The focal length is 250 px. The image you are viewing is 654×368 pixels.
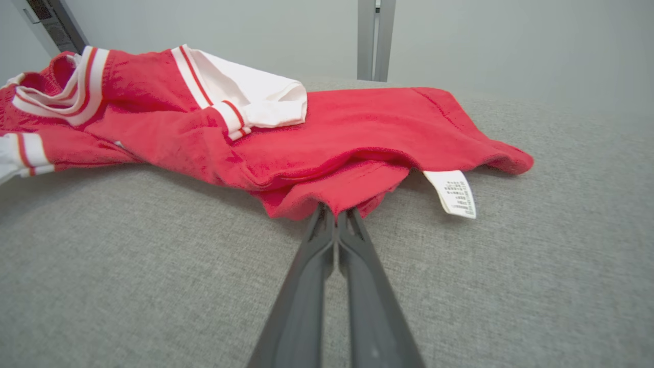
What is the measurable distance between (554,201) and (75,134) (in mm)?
358

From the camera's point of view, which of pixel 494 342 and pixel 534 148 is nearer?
pixel 494 342

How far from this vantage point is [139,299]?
13.1cm

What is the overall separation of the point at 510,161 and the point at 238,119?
193mm

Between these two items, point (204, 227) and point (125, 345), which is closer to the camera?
point (125, 345)

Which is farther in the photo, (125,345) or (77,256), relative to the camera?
(77,256)

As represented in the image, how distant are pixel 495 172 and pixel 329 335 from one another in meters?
0.155

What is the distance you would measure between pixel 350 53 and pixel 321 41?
0.079m

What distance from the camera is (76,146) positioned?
7.42 inches

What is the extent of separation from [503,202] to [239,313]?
0.547 ft

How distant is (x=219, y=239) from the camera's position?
151 mm

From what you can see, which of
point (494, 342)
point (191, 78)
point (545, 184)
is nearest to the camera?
point (494, 342)

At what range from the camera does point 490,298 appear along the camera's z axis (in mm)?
119

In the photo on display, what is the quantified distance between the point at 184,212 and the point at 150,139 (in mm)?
63

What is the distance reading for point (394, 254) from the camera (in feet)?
0.450

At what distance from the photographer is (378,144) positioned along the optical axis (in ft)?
0.559

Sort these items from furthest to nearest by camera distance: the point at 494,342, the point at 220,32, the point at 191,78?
the point at 220,32 > the point at 191,78 > the point at 494,342

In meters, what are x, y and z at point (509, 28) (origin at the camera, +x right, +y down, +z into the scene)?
(0.354, -0.300, 0.474)

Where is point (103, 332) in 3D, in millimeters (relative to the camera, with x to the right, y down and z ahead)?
(-113, 75, 121)

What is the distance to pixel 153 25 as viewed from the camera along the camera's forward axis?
2.416 feet

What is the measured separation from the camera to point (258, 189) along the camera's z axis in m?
0.148

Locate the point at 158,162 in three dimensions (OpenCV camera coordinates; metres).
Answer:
(-0.119, -0.015, 0.175)

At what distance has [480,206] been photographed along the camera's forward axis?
157 mm
